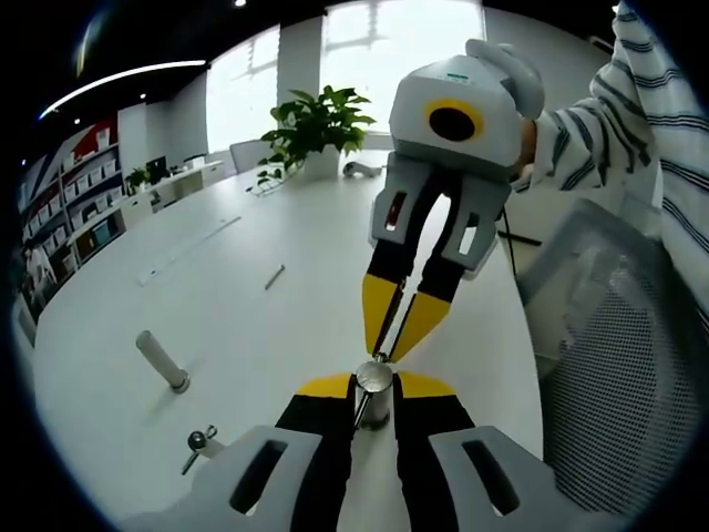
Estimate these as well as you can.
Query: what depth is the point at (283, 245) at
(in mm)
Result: 371 millimetres
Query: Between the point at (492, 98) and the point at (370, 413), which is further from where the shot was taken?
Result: the point at (370, 413)
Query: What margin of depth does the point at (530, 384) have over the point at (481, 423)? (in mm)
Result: 22 millimetres
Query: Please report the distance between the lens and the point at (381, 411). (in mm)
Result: 133 millimetres
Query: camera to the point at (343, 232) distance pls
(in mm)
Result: 413 millimetres
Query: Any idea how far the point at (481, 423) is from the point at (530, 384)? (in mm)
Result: 67 millimetres
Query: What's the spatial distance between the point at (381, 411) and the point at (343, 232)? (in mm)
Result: 327 millimetres
